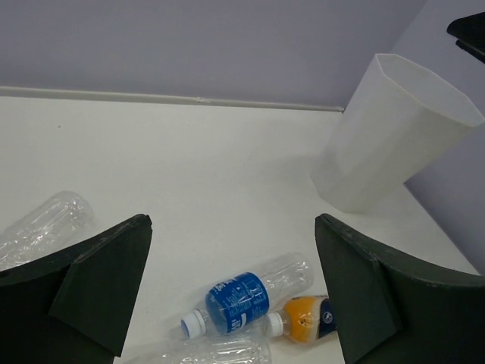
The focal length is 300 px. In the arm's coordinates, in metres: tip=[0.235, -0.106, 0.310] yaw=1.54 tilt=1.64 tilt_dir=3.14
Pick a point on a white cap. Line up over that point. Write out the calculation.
White cap: pixel (192, 324)
Where the gripper would land: (157, 361)
Gap right in the picture ~ 0.032 m
Gap up in the picture ~ 0.036 m
Picture right, in the arm's axes = (cos(yaw), sin(yaw)) = (cos(1.54), sin(1.54)) = (0.031, 1.000)
Picture up, in the arm's axes = (-sin(yaw), cos(yaw)) = (-1.000, 0.031)
Move = gap right * picture right + gap up * picture up = 0.032 * (0.031, 1.000) + 0.036 * (-1.000, 0.031) = (-0.035, 0.033) m
Goal = tip + move = (0.235, -0.106) + (-0.035, 0.033) = (0.200, -0.073) m
Distance to move = sqrt((-0.035)**2 + 0.033**2) = 0.048 m
Already lined up (within 0.02 m)? 0.048 >= 0.02, so no
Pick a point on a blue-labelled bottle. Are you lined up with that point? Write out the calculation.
Blue-labelled bottle: pixel (239, 299)
Where the gripper would land: (157, 361)
Gap right in the picture ~ 0.087 m
Gap up in the picture ~ 0.067 m
Picture right, in the arm's axes = (cos(yaw), sin(yaw)) = (cos(1.54), sin(1.54)) = (0.031, 1.000)
Picture up, in the arm's axes = (-sin(yaw), cos(yaw)) = (-1.000, 0.031)
Move = gap right * picture right + gap up * picture up = 0.087 * (0.031, 1.000) + 0.067 * (-1.000, 0.031) = (-0.064, 0.089) m
Goal = tip + move = (0.235, -0.106) + (-0.064, 0.089) = (0.171, -0.017) m
Distance to move = sqrt((-0.064)**2 + 0.089**2) = 0.110 m
Lined up (within 0.02 m)? 0.110 >= 0.02, so no
